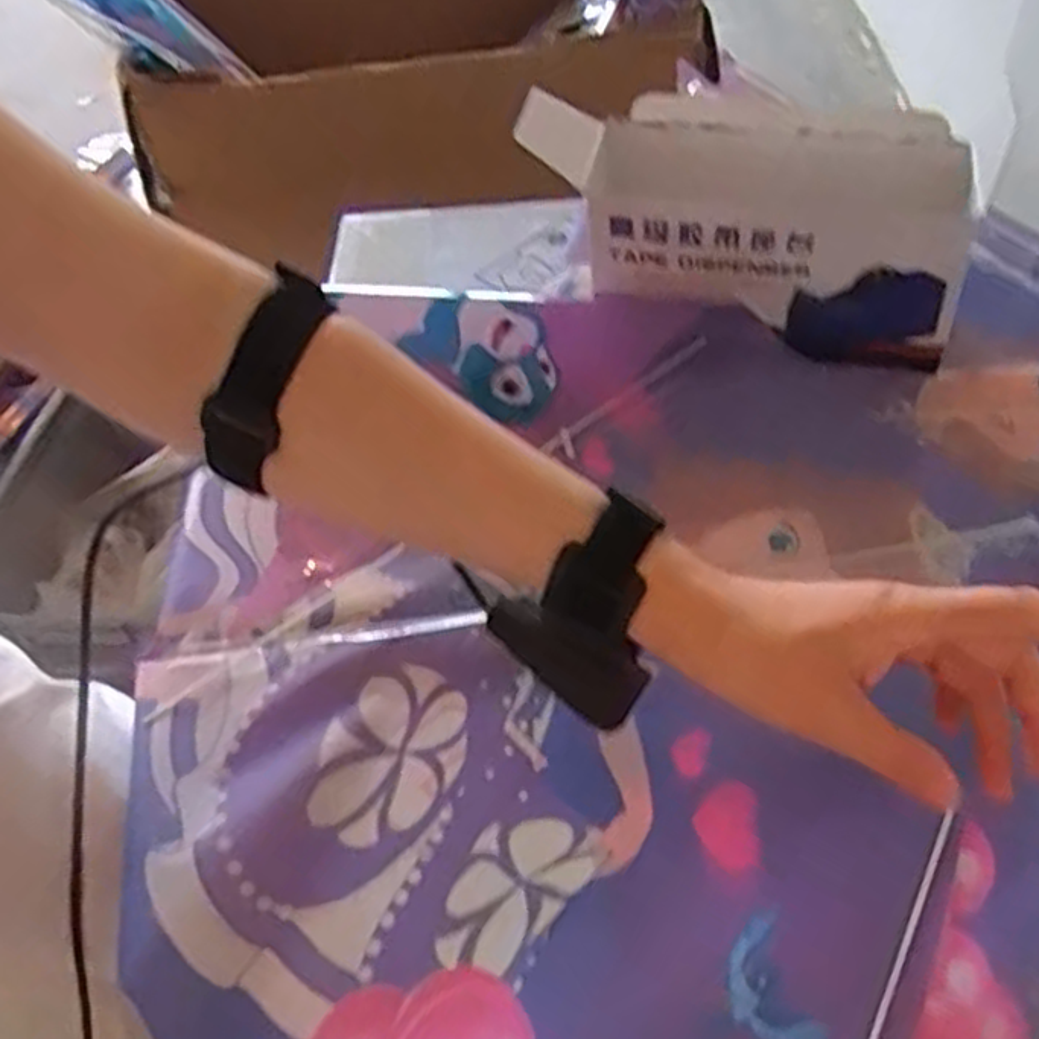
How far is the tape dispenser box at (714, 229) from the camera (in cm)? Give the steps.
Edges: (513, 134), (973, 175)
Physical span ~ 26.8 cm
Span in the image = sqrt((973 - 513)**2 + (175 - 134)**2) = 462 px
Focal length ~ 950 px
Distance from the camera = focal length * physical span / span in the image = 950 * 26.8 / 462 = 55.1 cm
